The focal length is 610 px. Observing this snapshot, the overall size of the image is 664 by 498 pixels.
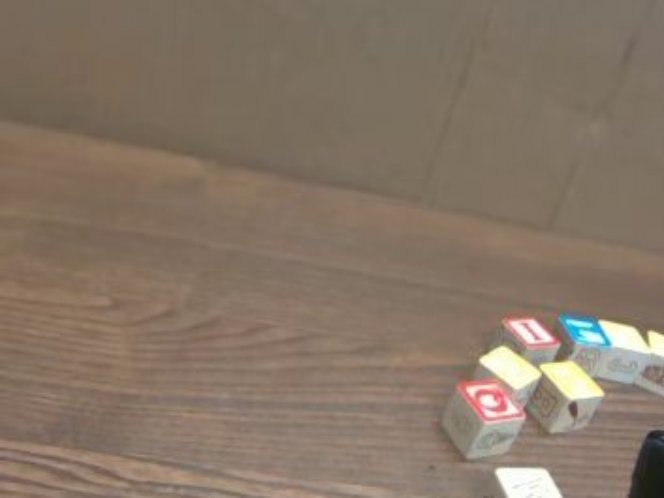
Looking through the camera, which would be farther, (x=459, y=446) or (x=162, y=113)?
(x=162, y=113)

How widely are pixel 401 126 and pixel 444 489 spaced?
370 mm

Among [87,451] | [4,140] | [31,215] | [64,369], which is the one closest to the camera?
[87,451]

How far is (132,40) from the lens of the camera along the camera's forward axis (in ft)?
1.782

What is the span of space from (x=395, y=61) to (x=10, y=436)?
0.440 m

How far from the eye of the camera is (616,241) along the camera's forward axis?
26.79 inches

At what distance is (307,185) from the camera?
1.989 ft

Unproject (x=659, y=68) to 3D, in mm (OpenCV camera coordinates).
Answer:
(306, -170, 584)

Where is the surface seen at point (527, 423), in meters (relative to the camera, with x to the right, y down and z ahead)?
(0.119, 0.107, 0.378)

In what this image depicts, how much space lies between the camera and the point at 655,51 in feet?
1.887

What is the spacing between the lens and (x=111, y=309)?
0.375 metres

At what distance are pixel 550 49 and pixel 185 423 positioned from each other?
464mm

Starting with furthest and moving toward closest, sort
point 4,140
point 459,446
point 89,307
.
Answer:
1. point 4,140
2. point 89,307
3. point 459,446

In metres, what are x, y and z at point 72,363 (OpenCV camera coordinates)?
(-0.142, 0.063, 0.328)

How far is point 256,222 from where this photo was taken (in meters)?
0.516

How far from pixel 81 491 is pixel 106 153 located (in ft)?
1.217

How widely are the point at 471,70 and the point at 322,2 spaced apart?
15.1 cm

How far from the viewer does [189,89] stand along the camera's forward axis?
0.568m

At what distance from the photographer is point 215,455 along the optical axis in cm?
30.0

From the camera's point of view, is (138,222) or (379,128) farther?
(379,128)

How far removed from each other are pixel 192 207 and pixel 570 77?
14.59 inches

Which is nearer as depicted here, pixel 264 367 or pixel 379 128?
pixel 264 367

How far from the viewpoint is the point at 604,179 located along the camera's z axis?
640mm
